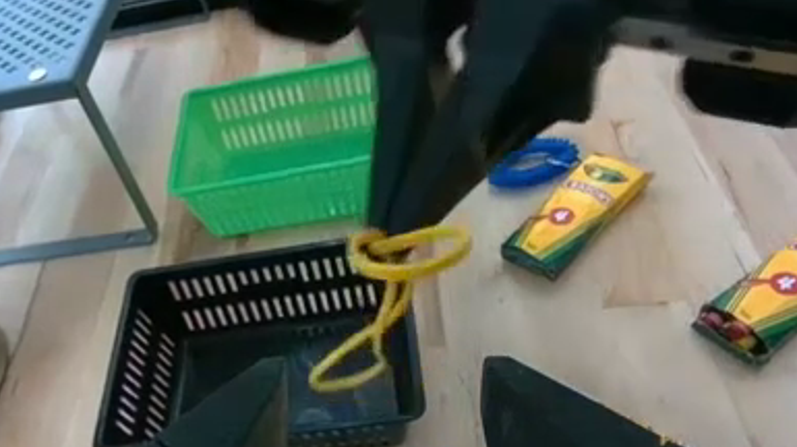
Q: Reading the camera's view from left to right, is the gripper reached after the crayon packet at (756, 317)?
A: No.
Q: A vertical line starts at the photo's centre and slides sideways. To cross the black tray at (222, 313) before reaching a side edge, which way should it slide, right or left?
A: Left.
